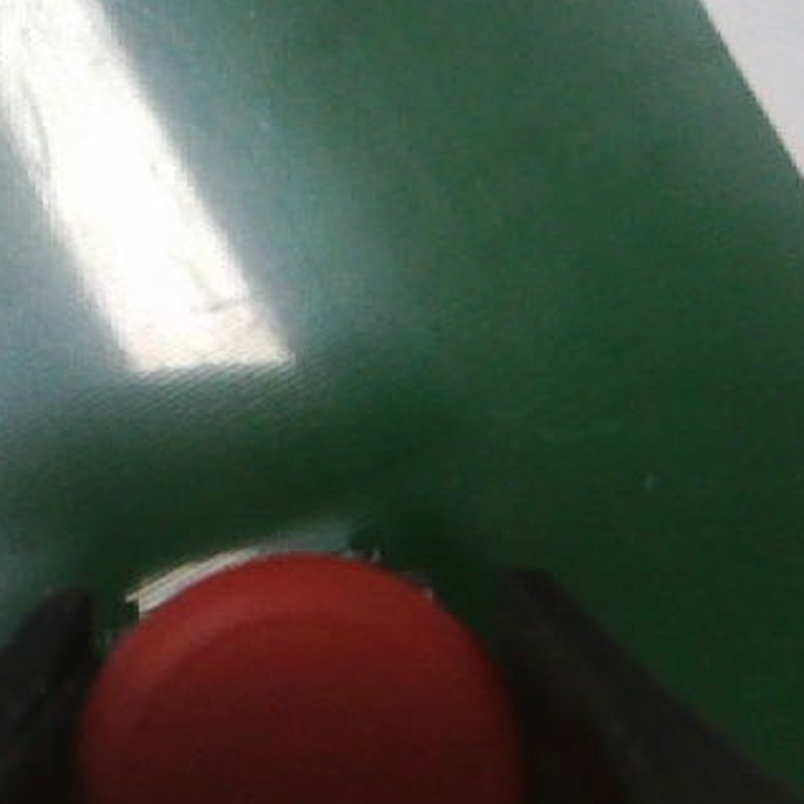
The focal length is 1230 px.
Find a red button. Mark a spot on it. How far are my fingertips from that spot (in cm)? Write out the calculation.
Where the fingertips would meet: at (307, 679), depth ~ 11.7 cm
Red button: at (299, 749), depth ~ 9.4 cm
Forward = object depth - fingertip depth = 9.4 - 11.7 = -2.3 cm
Right of the fingertips ~ -0.1 cm
Down from the fingertips ~ -0.1 cm
Straight-line distance = sqrt(forward**2 + right**2 + down**2) = sqrt((-2.3)**2 + (-0.1)**2 + (-0.1)**2) = 2.3 cm
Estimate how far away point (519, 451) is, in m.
0.177
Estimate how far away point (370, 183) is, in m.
0.179
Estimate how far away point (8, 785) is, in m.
0.082
